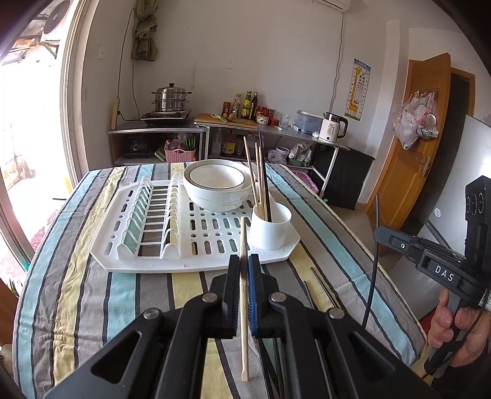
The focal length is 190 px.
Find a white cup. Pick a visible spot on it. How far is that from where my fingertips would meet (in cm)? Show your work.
Where the fingertips would meet: at (242, 260), depth ≈ 13.1 cm
White cup: at (268, 236), depth ≈ 30.7 cm
Forward = object depth − fingertip depth = 30.7 − 13.1 = 17.6 cm
Right of the fingertips ≈ 4.3 cm
Down from the fingertips ≈ 0.6 cm
Straight-line distance = √(forward² + right² + down²) = √(17.6² + 4.3² + 0.6²) = 18.1 cm
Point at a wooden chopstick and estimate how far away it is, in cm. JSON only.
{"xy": [256, 198], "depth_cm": 32.8}
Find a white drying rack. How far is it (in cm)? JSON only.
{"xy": [150, 229], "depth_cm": 32.8}
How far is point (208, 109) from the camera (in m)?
1.438
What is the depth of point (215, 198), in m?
0.341
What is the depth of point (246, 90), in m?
1.375
